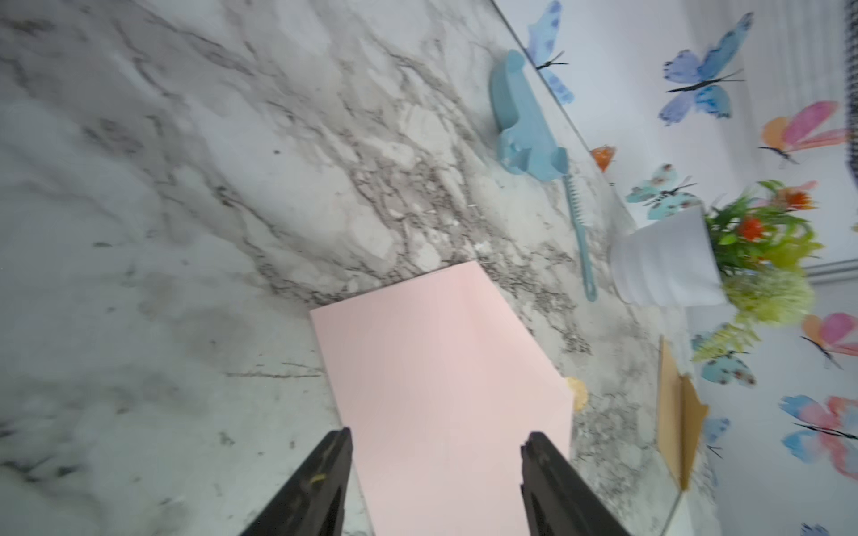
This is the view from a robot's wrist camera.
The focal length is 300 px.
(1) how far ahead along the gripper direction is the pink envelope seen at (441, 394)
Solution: 7.7 centimetres
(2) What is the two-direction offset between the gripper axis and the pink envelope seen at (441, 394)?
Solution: 0.5 centimetres right / 6.4 centimetres down
